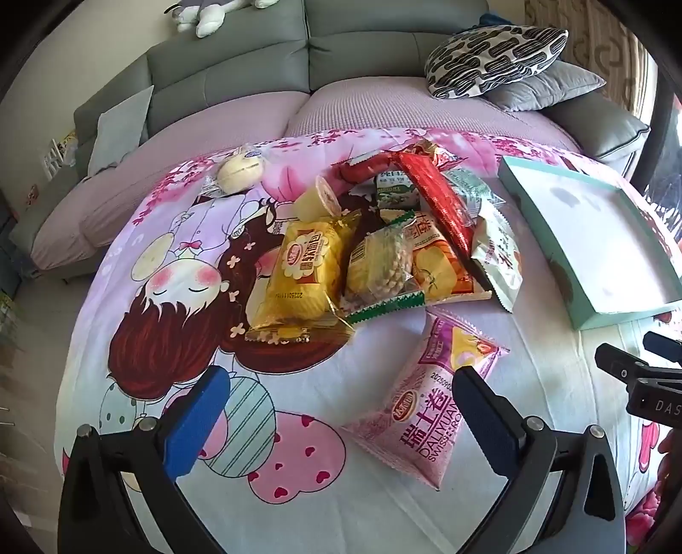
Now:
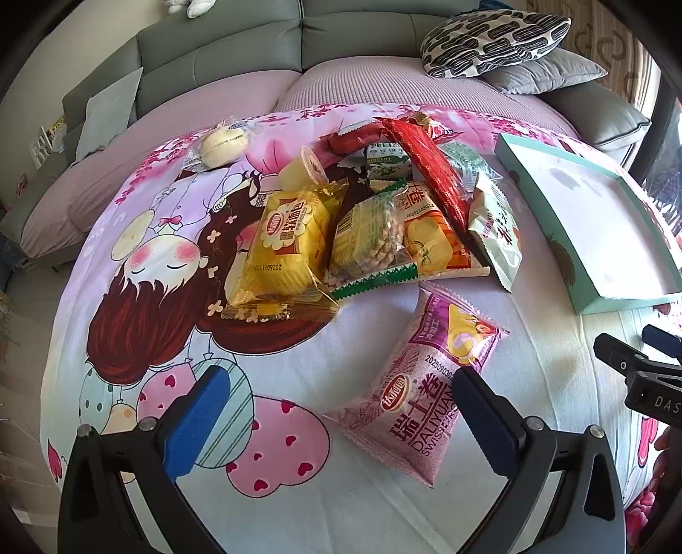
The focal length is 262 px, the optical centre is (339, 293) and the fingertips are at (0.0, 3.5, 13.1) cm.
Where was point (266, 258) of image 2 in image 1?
[287, 286]
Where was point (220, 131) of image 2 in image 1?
[236, 159]
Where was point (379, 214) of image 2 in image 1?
[390, 246]
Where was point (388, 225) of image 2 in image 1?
[398, 256]
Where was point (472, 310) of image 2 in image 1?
[474, 331]
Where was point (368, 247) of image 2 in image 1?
[380, 276]
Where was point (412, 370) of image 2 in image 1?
[420, 386]
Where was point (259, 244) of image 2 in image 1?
[280, 273]
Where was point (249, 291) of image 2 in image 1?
[270, 315]
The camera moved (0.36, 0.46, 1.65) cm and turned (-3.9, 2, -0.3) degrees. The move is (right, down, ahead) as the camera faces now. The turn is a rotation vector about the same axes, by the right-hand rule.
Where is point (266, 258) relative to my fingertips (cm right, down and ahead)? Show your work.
Match in image 1: (287, 286)
Lens distortion: too large to triangulate
Depth by eye ≈ 14.9 cm
Right of the camera ≈ -4.3 cm
Down from the camera ≈ -2.1 cm
From the fingertips = (right, down, depth) - fingertips = (-4.3, -2.1, 14.9) - (0.0, 3.5, 13.1) = (-4.3, -5.6, 1.8) cm
Would closing now pinch that exact spot? no
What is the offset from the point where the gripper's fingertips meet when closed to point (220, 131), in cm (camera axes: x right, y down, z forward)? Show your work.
Match in image 1: (236, 159)
Lens distortion: too large to triangulate
Depth by eye ≈ 22.0 cm
Right of the camera ≈ -12.8 cm
Down from the camera ≈ -17.4 cm
From the fingertips = (right, down, depth) - fingertips = (-12.8, -17.4, 22.0) - (0.0, 3.5, 13.1) = (-12.8, -20.9, 8.9) cm
Would closing now pinch that exact spot? no
